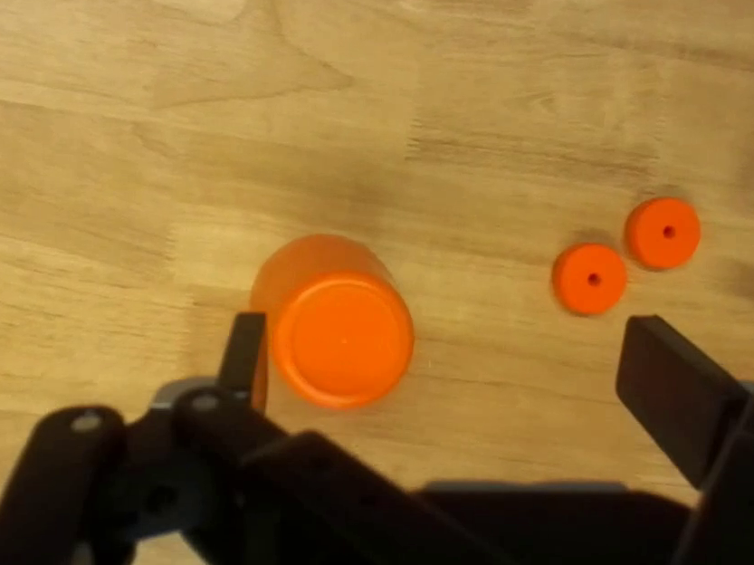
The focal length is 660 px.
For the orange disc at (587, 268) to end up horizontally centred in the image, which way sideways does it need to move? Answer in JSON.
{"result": "left"}
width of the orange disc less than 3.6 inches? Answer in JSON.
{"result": true}
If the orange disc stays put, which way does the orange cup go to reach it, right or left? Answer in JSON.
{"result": "right"}
